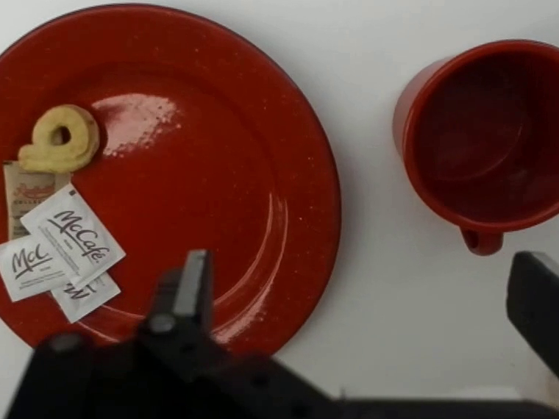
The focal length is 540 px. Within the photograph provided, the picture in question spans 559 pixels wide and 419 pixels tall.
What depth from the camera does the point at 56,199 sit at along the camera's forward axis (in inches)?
14.31

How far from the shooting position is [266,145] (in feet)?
1.12

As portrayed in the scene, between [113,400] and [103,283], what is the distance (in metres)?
0.29

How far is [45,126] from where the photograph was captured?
34.2cm

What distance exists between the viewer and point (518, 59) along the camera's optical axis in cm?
27.6

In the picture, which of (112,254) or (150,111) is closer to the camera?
(150,111)

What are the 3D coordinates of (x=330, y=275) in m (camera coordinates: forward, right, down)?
(0.361, 0.034, 0.044)

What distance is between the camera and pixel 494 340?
1.279ft

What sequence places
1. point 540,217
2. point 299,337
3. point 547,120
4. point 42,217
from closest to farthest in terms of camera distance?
point 540,217
point 547,120
point 42,217
point 299,337

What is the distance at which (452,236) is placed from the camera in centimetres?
37.0

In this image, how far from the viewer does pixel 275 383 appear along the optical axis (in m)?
0.09

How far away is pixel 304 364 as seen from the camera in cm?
40.3

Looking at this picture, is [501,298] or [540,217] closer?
[540,217]

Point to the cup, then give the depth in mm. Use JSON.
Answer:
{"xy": [502, 134], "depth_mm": 347}

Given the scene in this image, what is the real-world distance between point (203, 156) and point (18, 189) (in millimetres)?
128

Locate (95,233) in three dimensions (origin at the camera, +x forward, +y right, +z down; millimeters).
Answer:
(372, -129, 17)

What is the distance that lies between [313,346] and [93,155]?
0.682ft

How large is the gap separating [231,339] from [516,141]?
231mm

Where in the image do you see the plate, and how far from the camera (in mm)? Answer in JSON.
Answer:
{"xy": [226, 130], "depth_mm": 352}
